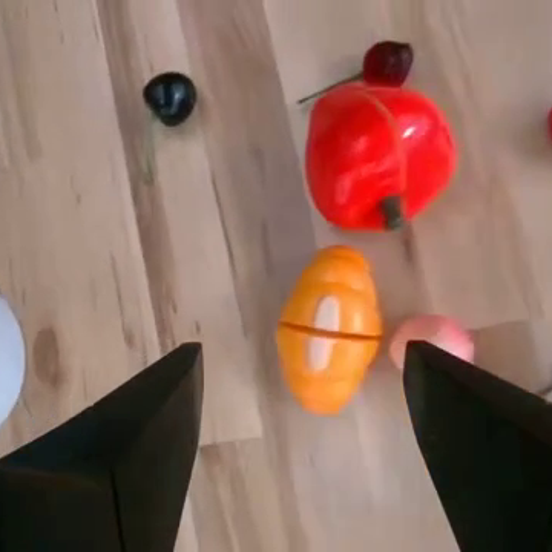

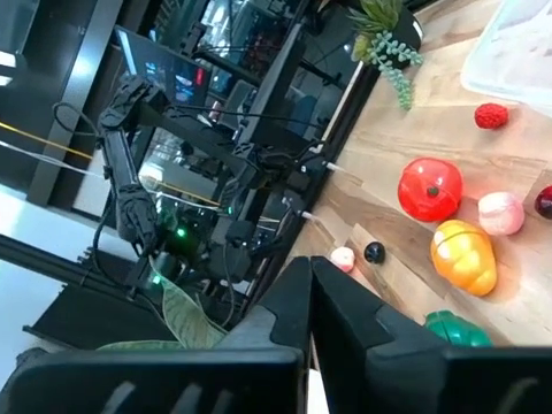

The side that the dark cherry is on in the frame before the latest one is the right.
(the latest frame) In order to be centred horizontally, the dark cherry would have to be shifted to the left.
